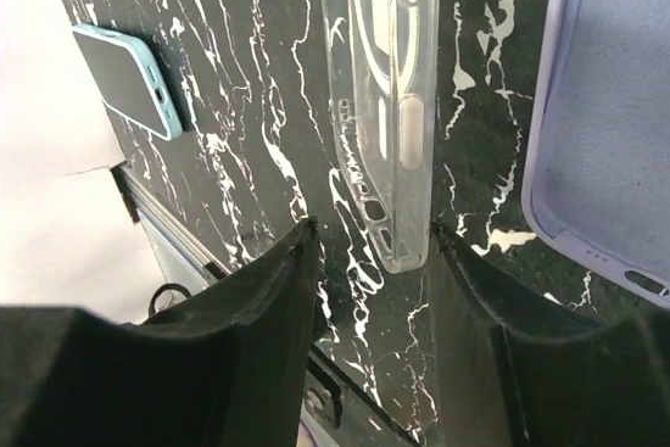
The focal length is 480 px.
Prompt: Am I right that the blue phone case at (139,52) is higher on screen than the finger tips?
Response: Yes.

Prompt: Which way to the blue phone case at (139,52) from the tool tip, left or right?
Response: Hmm, left.

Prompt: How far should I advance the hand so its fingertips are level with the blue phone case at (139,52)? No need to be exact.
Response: 7 in in the pointing direction.

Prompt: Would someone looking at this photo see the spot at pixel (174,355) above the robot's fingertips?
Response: No.

